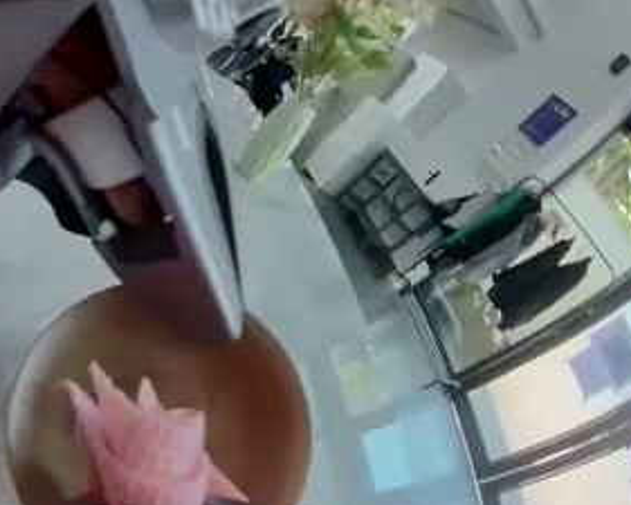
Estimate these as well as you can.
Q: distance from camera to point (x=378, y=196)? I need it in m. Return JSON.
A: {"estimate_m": 3.60}
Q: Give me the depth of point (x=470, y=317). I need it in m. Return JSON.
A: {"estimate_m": 2.97}
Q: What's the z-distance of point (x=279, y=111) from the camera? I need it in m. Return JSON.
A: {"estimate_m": 0.44}
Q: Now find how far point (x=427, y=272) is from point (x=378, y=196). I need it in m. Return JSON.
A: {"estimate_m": 0.89}
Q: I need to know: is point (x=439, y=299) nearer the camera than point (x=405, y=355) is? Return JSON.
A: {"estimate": false}
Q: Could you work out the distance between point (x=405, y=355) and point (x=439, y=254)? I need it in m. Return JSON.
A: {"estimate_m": 0.85}
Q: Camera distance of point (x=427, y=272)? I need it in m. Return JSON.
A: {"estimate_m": 3.20}
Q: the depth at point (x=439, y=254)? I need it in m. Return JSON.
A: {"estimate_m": 2.90}
